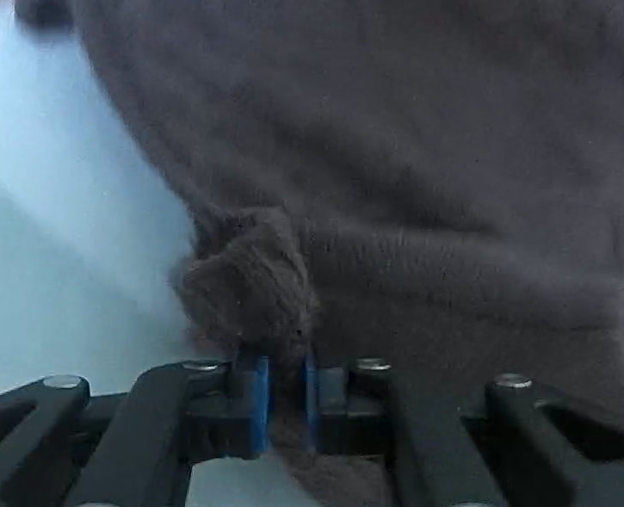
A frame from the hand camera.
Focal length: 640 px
I'm trying to tell which is farther from the camera, the spot at pixel 372,83 or the spot at pixel 128,357. spot at pixel 372,83
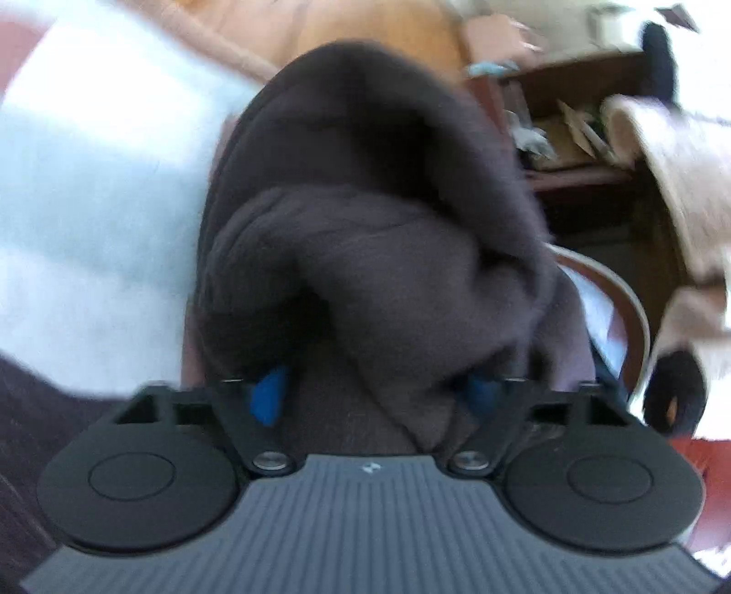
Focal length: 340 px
I'm trying to tell which is farther from the camera, the spot at pixel 140,409 or the spot at pixel 235,168. spot at pixel 235,168
